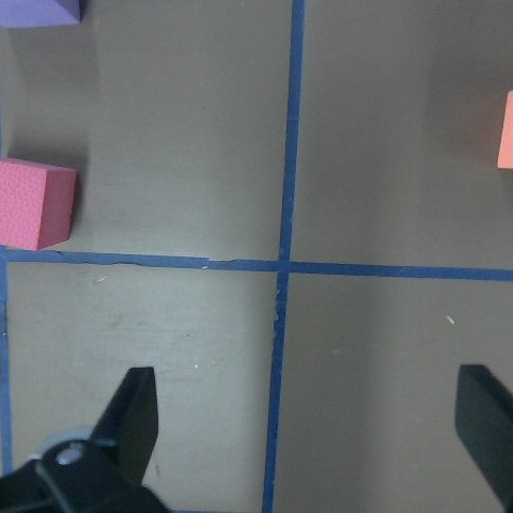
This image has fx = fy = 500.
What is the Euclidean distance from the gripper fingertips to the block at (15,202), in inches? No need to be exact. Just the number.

11

